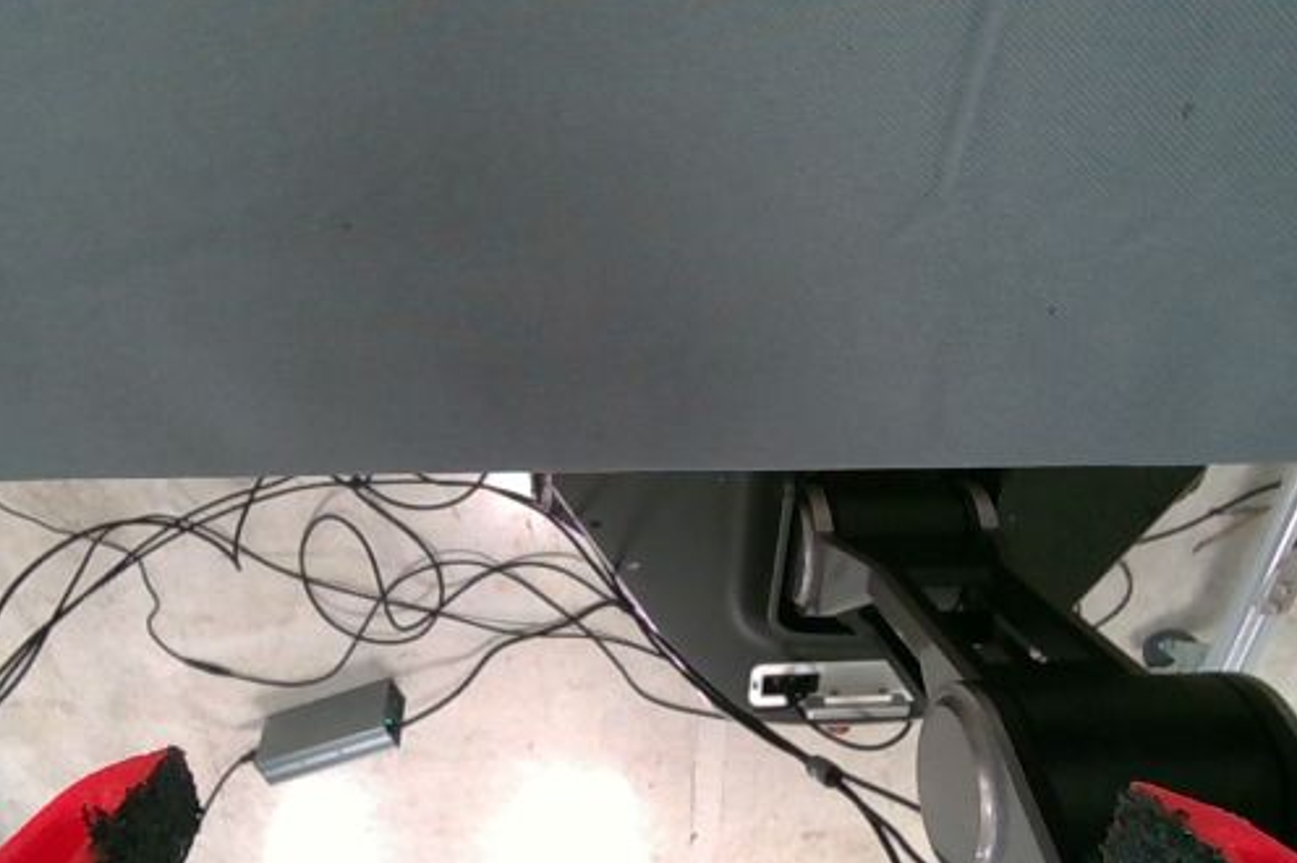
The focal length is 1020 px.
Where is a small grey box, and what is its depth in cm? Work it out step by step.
Location: (354, 723)
Opposite edges: (256, 753), (404, 708)
Size in the image = √((404 - 256)² + (753 - 708)²) = 155 px
True size ≈ 22.1 cm
Distance from the camera = focal length · true size / size in the image = 1020 · 22.1 / 155 = 145.4 cm
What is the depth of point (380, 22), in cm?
19.0
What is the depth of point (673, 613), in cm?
100.2
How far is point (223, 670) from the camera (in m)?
1.449
